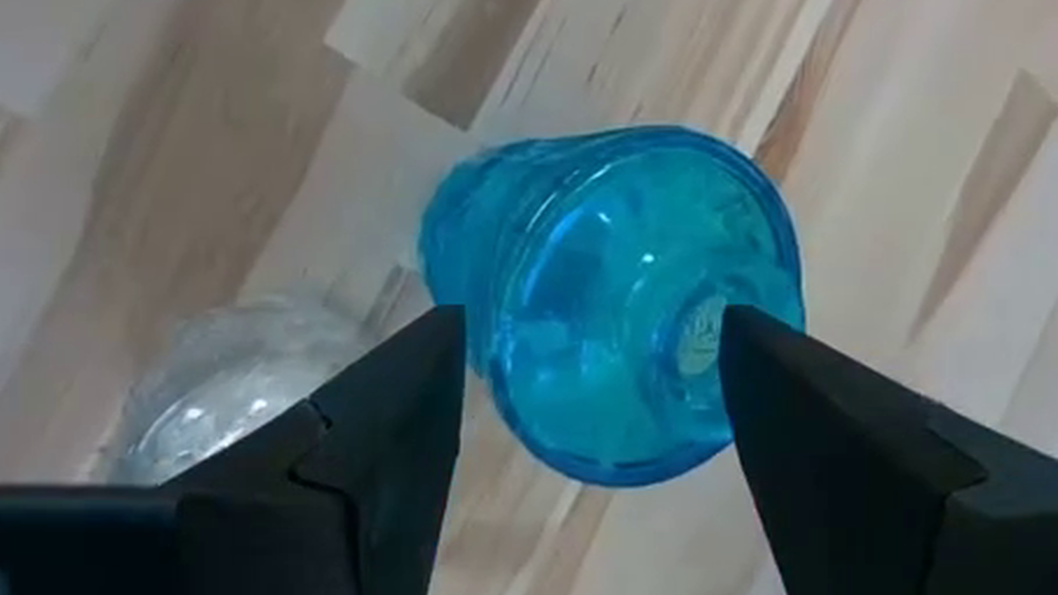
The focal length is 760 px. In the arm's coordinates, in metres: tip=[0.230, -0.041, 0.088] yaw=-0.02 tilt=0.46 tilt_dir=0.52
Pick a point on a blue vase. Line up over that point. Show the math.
Blue vase: pixel (610, 300)
Where the gripper would land: (542, 305)
Gap right in the picture: about 0.011 m
Gap up in the picture: about 0.000 m
Picture right, in the arm's axes = (cos(yaw), sin(yaw)) = (cos(-0.02), sin(-0.02)) = (1.000, -0.020)
Picture up, in the arm's axes = (-sin(yaw), cos(yaw)) = (0.020, 1.000)
Move = gap right * picture right + gap up * picture up = 0.011 * (1.000, -0.020) + 0.000 * (0.020, 1.000) = (0.011, 0.000) m
Target = tip + move = (0.230, -0.041) + (0.011, 0.000) = (0.241, -0.041) m
Length of the move = sqrt(0.011^2 + 0.000^2) = 0.011 m
Lined up to begin with (within 0.02 m)? 0.011 < 0.02, so yes
